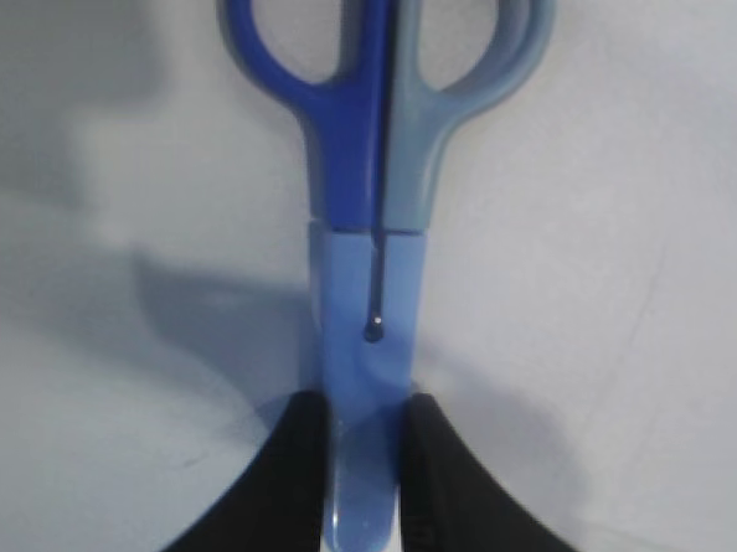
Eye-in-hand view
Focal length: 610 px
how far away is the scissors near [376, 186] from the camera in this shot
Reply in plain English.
Somewhere near 10.1 cm.
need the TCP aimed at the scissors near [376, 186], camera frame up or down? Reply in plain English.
Up in the wrist-cam view.
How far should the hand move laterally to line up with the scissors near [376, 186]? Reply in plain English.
From here, 0.2 cm to the right.
